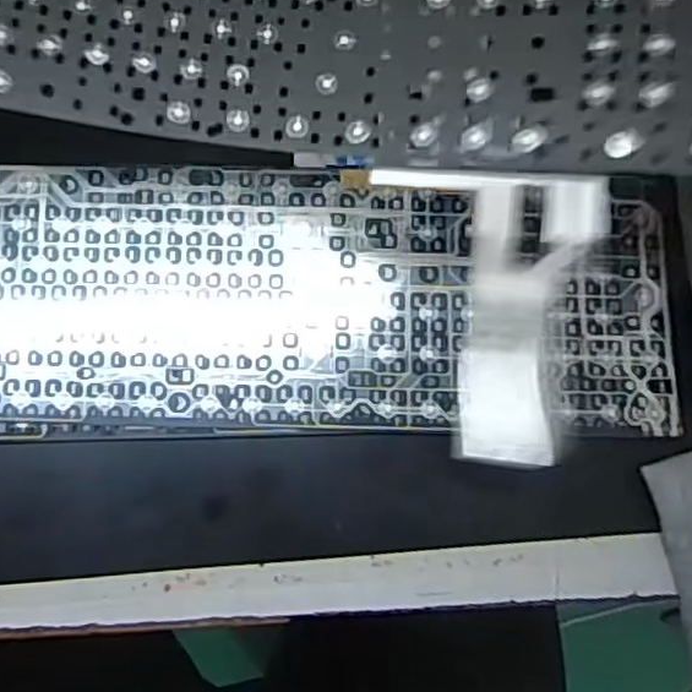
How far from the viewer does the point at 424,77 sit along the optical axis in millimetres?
307

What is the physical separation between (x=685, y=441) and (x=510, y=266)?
0.459ft

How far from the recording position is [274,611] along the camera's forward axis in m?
0.337

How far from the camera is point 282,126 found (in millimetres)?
303

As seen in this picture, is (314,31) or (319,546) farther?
(319,546)

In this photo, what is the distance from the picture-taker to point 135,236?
34.4 cm

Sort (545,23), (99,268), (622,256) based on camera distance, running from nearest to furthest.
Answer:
1. (545,23)
2. (99,268)
3. (622,256)

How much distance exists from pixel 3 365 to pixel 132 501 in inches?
3.35

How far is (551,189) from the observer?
0.292m

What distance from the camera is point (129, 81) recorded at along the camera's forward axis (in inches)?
11.59

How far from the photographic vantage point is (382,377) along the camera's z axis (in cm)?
35.5

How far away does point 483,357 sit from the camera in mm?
279

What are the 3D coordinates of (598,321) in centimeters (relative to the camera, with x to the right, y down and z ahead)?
(11.2, -1.1, 37.6)

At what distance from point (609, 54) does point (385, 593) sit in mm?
235

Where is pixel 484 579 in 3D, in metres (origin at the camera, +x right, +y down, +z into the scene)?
(0.059, 0.104, 0.355)

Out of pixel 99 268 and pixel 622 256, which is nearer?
pixel 99 268

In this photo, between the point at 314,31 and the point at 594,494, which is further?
the point at 594,494

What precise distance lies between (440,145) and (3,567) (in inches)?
10.03

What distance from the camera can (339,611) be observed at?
0.343 m

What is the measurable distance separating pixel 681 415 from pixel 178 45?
0.273 metres

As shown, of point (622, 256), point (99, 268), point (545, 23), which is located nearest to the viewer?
point (545, 23)

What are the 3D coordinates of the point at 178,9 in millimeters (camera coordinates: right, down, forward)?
(-69, -137, 303)

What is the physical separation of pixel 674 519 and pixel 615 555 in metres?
0.029
